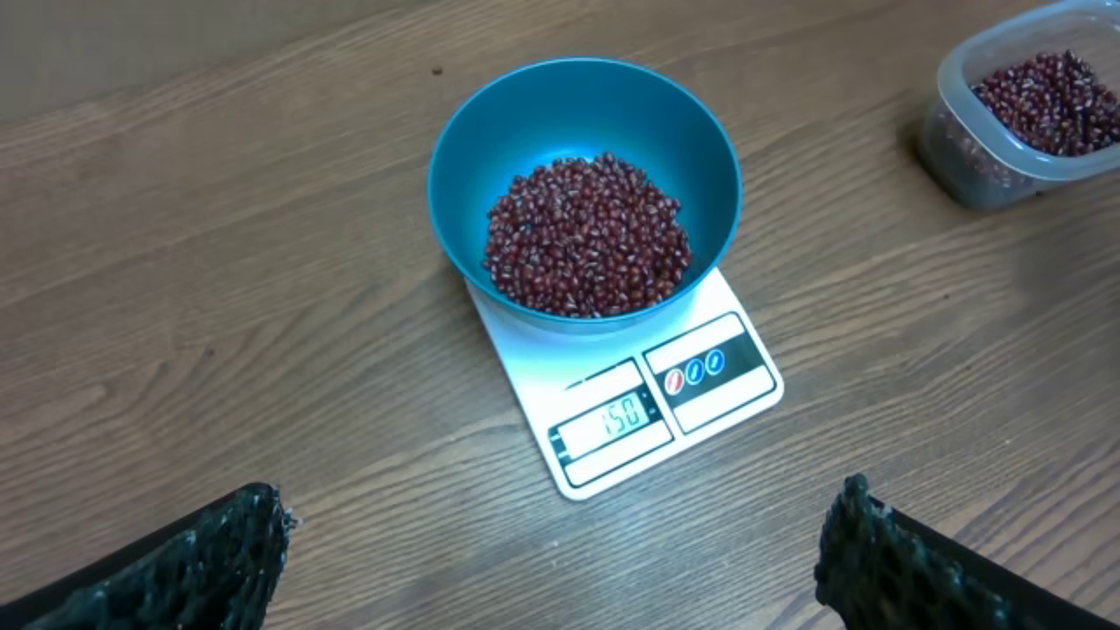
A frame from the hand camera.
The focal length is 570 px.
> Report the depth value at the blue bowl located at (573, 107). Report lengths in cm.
Roughly 35.7 centimeters from the viewpoint.
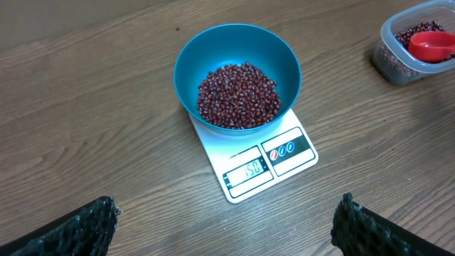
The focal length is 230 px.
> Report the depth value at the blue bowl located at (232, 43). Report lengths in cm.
Roughly 35.7 centimeters from the viewpoint.
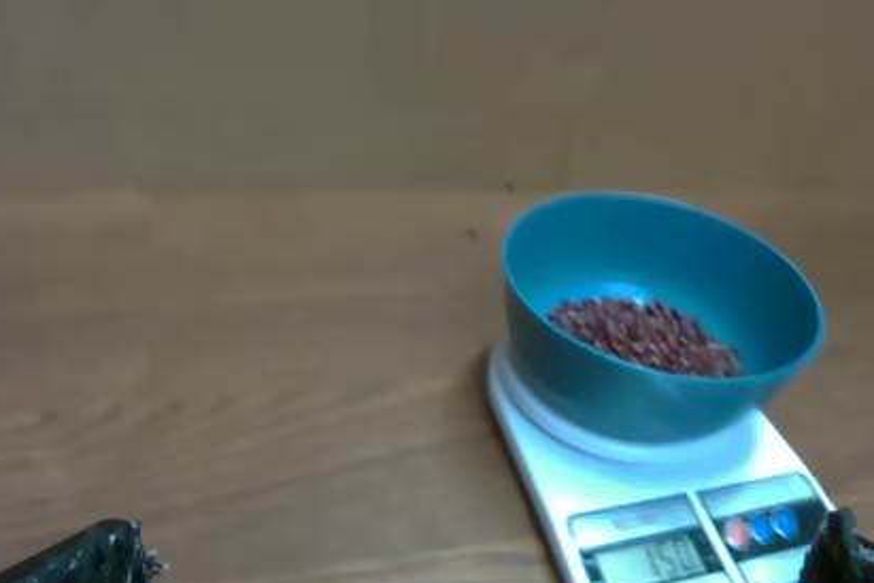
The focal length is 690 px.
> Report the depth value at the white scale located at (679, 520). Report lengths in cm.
Roughly 33.8 centimeters from the viewpoint.
